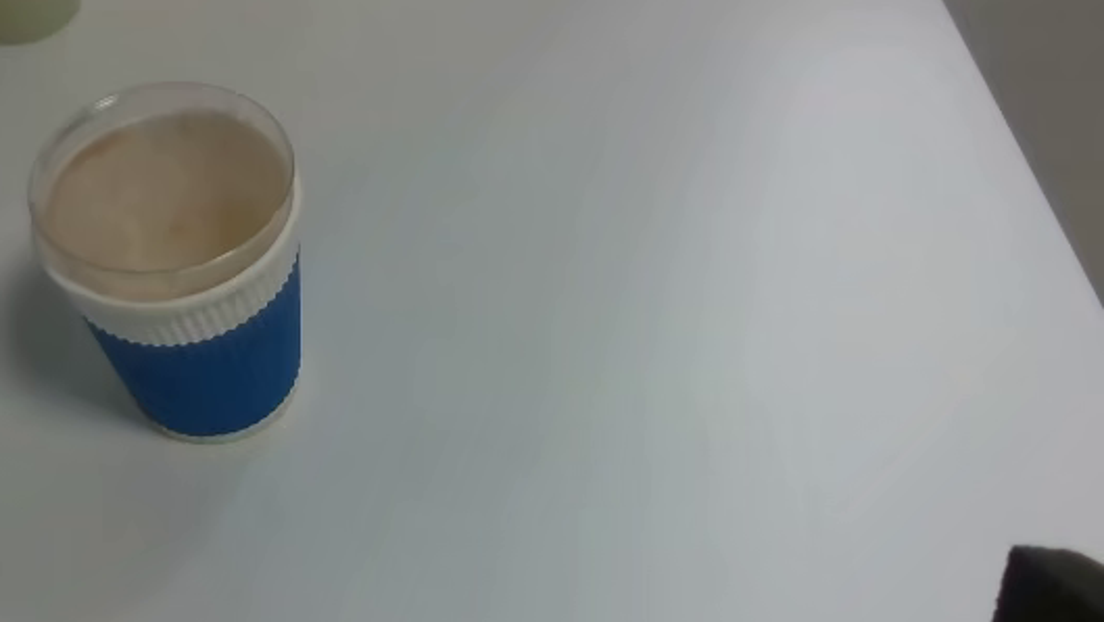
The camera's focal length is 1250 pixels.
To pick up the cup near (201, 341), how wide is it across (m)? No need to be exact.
around 0.07 m
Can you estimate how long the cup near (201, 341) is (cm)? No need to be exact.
around 11 cm
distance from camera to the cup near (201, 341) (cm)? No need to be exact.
around 35 cm
